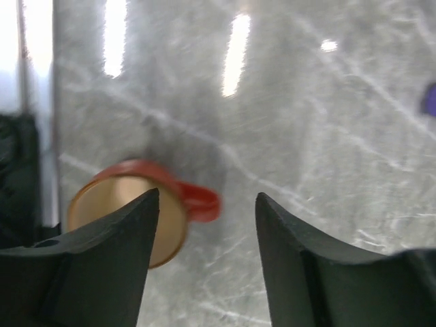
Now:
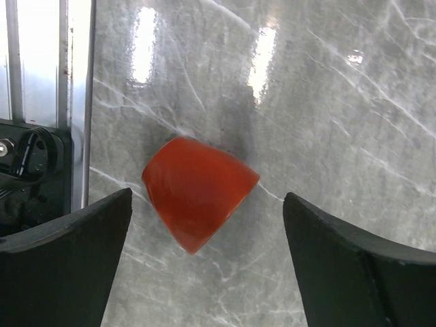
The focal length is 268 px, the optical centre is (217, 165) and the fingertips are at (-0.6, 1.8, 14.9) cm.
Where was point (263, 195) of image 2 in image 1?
[242, 176]
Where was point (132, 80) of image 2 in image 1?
[101, 61]
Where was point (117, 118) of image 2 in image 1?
[87, 103]
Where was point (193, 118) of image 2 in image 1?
[167, 99]
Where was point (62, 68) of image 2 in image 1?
[21, 50]
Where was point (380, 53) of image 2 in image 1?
[352, 29]
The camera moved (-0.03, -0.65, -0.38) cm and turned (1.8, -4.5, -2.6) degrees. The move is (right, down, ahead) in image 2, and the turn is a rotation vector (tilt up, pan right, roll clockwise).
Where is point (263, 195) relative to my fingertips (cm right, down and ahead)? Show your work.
In image 1: (242, 176)
Lens distortion: small
Without the rotation = (242, 176) rotated by (-1.8, 4.5, 2.6) degrees = (263, 186)
Shift in y = 186 − 195 = -9 px, too small to triangulate
Estimated depth ≈ 20.7 cm
Right of the camera = (x − centre x) × depth ÷ focal length = (263 − 217) × 20.7 ÷ 268 = 3.6 cm
Down from the camera = (y − centre y) × depth ÷ focal length = (195 − 165) × 20.7 ÷ 268 = 2.3 cm
Offset = (right, down, depth) − fingertips = (3.6, 2.3, 20.7) − (-0.6, 1.8, 14.9) = (4.2, 0.5, 5.8) cm
Between the fingers? no
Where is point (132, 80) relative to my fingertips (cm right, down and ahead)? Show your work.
In image 1: (101, 61)
Lens distortion: small, but there's too little parallax to triangulate reliably
Estimated depth ≈ 17.3 cm
Right of the camera = (x − centre x) × depth ÷ focal length = (132 − 217) × 17.3 ÷ 268 = -5.5 cm
Down from the camera = (y − centre y) × depth ÷ focal length = (80 − 165) × 17.3 ÷ 268 = -5.5 cm
Offset = (right, down, depth) − fingertips = (-5.5, -5.5, 17.3) − (-0.6, 1.8, 14.9) = (-4.9, -7.3, 2.4) cm
Between the fingers? no
